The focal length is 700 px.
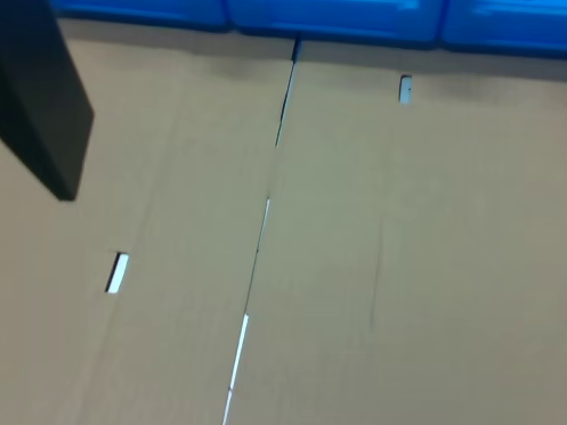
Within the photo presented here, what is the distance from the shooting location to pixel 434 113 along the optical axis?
19.00 inches

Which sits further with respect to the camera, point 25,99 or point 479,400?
point 479,400

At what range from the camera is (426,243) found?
0.429m

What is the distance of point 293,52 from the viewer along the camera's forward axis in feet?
1.696

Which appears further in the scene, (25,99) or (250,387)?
(250,387)

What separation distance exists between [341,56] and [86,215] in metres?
0.213

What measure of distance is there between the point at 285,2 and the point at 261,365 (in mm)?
244

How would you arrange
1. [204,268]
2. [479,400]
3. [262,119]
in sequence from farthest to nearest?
[262,119] > [204,268] > [479,400]

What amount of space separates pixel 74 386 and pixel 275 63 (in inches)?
10.26

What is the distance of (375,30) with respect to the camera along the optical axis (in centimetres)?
49.4

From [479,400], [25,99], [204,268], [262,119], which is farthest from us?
[262,119]

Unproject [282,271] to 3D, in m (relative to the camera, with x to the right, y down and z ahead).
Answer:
(-0.001, 0.036, 0.422)

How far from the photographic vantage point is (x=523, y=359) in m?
0.389

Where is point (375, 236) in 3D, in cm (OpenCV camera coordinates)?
(5.7, 1.5, 43.3)

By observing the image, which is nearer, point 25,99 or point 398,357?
point 25,99

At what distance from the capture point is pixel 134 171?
18.35 inches

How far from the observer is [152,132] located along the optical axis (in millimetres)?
483

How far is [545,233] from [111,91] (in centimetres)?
30.8

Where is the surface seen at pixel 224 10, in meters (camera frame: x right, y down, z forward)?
(-0.042, -0.143, 0.500)

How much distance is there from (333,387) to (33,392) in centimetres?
16.2

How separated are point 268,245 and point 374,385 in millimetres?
106

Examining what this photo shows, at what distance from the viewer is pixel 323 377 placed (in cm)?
38.7

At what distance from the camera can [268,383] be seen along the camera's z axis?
0.387m
